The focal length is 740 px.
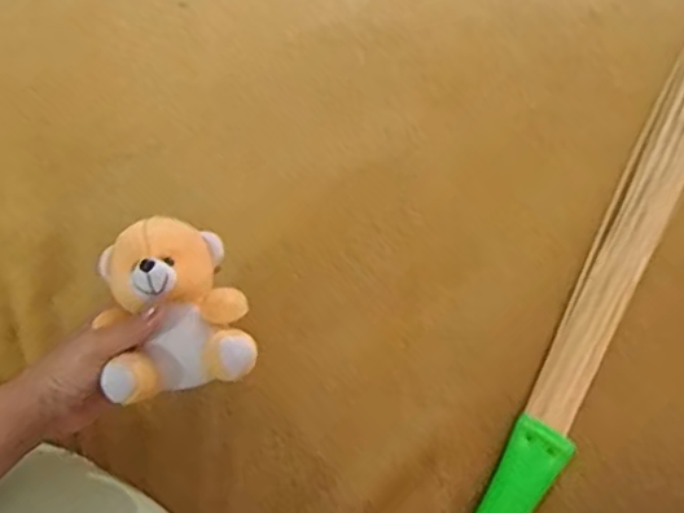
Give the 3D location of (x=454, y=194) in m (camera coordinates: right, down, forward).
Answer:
(0.107, -0.059, 0.704)

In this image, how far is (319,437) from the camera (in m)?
0.625

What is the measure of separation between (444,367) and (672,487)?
210mm

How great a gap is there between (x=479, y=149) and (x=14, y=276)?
44.7 centimetres

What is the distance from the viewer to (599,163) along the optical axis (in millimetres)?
707

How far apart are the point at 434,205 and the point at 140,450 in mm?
340

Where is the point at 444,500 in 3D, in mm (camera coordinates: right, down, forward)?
(82, 193, 599)

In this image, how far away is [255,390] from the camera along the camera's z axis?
642 millimetres

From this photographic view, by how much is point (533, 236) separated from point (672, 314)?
14.7cm

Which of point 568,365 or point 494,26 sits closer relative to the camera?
point 568,365

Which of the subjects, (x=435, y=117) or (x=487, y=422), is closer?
(x=487, y=422)

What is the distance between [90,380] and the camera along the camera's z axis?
504mm

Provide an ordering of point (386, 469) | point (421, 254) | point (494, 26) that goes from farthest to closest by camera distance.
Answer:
point (494, 26) → point (421, 254) → point (386, 469)

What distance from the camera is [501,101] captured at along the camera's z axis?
2.426 ft

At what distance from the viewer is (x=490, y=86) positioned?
74.6 centimetres

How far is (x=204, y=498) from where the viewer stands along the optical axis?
624 millimetres

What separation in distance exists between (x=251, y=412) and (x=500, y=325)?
22.7 centimetres

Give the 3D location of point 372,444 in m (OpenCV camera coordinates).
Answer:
(0.025, 0.154, 0.617)

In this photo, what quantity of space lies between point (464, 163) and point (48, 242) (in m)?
0.393

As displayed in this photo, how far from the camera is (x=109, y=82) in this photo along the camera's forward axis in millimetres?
746

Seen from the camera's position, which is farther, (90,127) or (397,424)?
(90,127)

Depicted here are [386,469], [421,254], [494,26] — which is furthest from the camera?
[494,26]

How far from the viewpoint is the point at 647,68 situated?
2.433 ft
